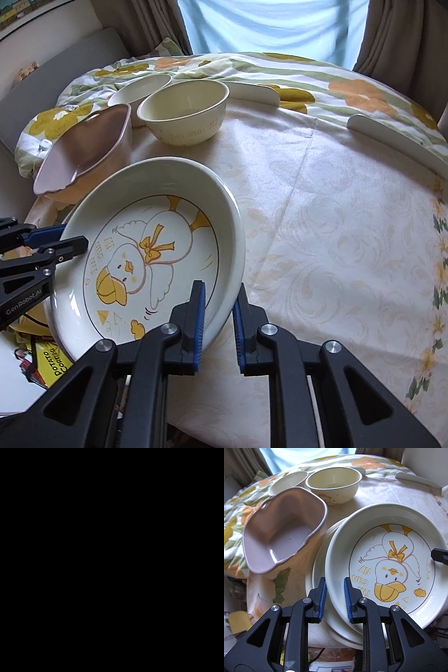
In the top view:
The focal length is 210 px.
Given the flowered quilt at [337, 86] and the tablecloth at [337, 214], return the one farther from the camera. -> the flowered quilt
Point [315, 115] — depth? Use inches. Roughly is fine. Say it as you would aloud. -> twenty-one inches
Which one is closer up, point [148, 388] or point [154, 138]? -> point [148, 388]
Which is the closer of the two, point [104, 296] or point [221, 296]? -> point [221, 296]
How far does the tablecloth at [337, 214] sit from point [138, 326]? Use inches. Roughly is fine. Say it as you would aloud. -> eight inches
